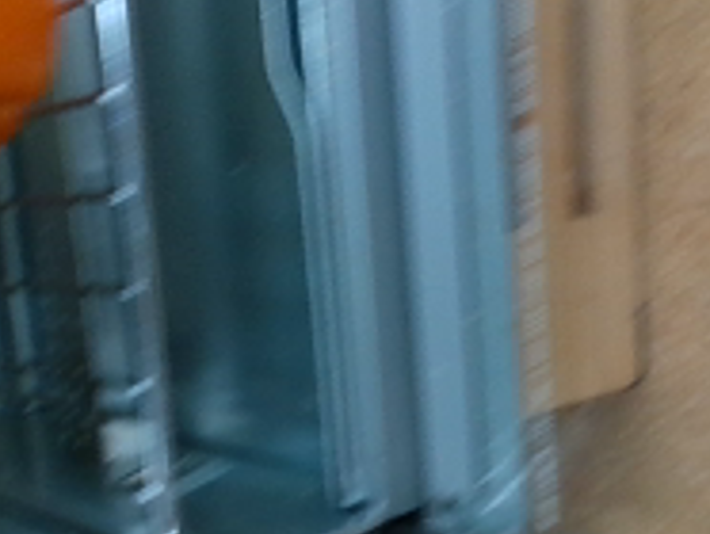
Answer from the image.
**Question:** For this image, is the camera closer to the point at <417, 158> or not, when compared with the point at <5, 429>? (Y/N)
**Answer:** Y.

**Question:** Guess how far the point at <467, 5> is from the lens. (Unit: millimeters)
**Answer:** 237 mm.

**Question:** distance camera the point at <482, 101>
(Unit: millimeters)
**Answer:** 237 mm.

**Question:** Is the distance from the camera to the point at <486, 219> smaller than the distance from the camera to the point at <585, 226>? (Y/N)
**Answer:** Y.

